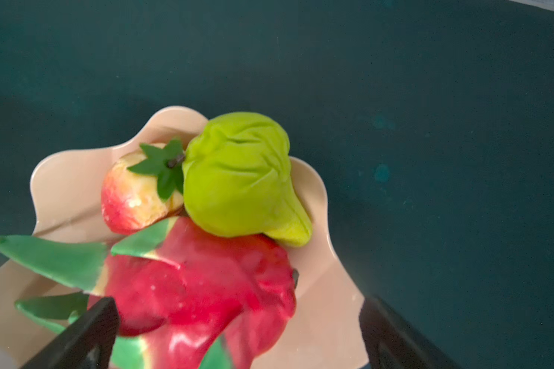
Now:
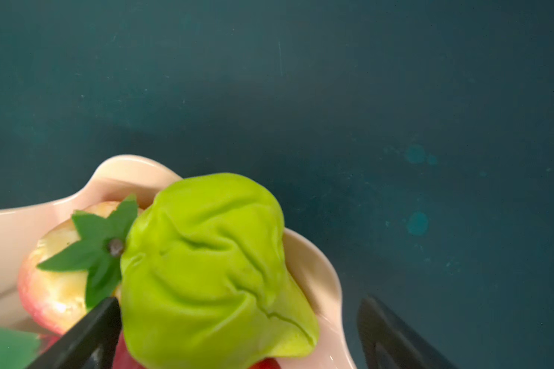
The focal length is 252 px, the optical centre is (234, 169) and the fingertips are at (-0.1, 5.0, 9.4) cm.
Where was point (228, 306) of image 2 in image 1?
[262, 172]
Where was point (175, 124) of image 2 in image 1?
[195, 99]
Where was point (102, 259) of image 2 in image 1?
[165, 170]
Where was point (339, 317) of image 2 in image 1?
[325, 218]
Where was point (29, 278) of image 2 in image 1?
[115, 181]
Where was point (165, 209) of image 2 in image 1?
[217, 126]
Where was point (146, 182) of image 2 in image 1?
[187, 127]
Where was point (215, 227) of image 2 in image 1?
[251, 132]
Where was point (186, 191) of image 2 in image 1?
[228, 116]
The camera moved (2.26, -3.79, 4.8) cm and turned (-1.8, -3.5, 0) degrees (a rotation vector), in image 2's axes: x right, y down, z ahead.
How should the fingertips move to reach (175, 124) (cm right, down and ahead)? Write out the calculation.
In image 1: (195, 99)
Lens distortion: small
Without the rotation = (195, 99) rotated by (1.8, 3.5, 0) degrees = (210, 91)
Parallax in x = 210 - 175 = 35 px
Pixels from centre = 210 - 234 = -24 px
Depth = (focal length · move right - pixels from centre · move ahead) / parallax = (252 · 2.26 - (-24) · 4.8) / 35 = (569.52 - (-115.2)) / 35 = 684.72 / 35 = 19.6 cm
Right of the camera ≈ -4.7 cm
Down from the camera ≈ -3.3 cm
From the fingertips = (right, down, depth) - fingertips = (-4.7, -3.3, 19.6) - (-0.1, 5.0, 9.4) = (-4.6, -8.3, 10.2) cm
Is that point where the fingertips would close? no
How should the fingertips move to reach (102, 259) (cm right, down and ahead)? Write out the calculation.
In image 1: (165, 170)
Lens distortion: small
Without the rotation = (165, 170) rotated by (1.8, 3.5, 0) degrees = (181, 162)
Parallax in y = 162 - 259 = -97 px
Pixels from centre = 162 - 169 = -7 px
Depth = (focal length · move down - pixels from centre · move ahead) / parallax = (252 · (-3.79) - (-7) · 4.8) / (-97) = (-955.08 - (-33.6)) / (-97) = -921.48 / (-97) = 9.5 cm
Right of the camera ≈ -5.0 cm
Down from the camera ≈ 3.2 cm
From the fingertips = (right, down, depth) - fingertips = (-5.0, 3.2, 9.5) - (-0.1, 5.0, 9.4) = (-4.9, -1.8, 0.1) cm
Is that point where the fingertips would close? maybe
